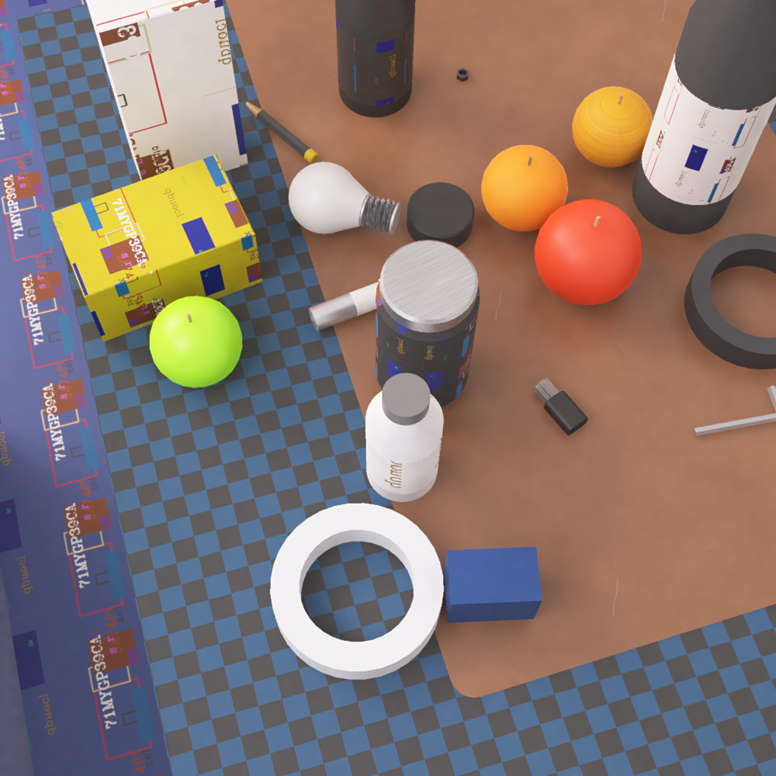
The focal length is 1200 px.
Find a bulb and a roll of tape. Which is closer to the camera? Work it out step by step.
Bulb: at (337, 202), depth ≈ 88.9 cm
Roll of tape: at (334, 534), depth ≈ 79.8 cm
Depths: 79.8 < 88.9
Answer: roll of tape
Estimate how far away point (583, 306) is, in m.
0.904
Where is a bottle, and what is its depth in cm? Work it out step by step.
Position in the image: (403, 438)
Edges: (366, 437), (441, 437)
Apparent span = 441 - 366 = 75 px
True span ≈ 4.8 cm
Distance from the camera = focal length × true span / apparent span = 1200 × 4.8 / 75 = 76.8 cm
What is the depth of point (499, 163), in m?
0.896
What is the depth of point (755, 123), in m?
0.819
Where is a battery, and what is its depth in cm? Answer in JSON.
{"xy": [344, 307], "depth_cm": 88.2}
